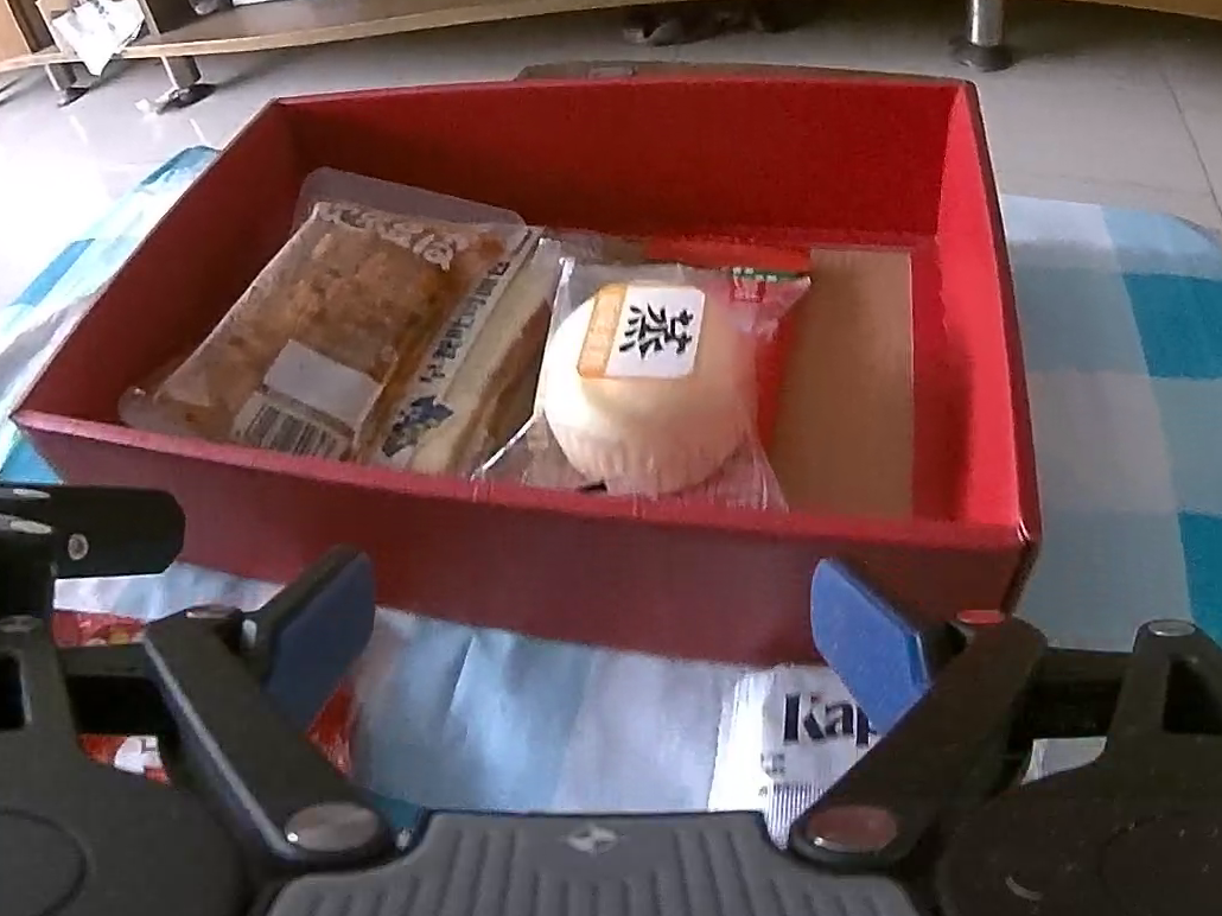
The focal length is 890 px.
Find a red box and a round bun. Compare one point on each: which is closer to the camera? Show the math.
Red box: pixel (776, 159), depth ≈ 31.0 cm
Round bun: pixel (625, 433), depth ≈ 22.2 cm
Depths: 22.2 < 31.0
Closer: round bun
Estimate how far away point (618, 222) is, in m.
0.344
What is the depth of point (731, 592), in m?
0.190
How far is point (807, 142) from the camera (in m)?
0.303
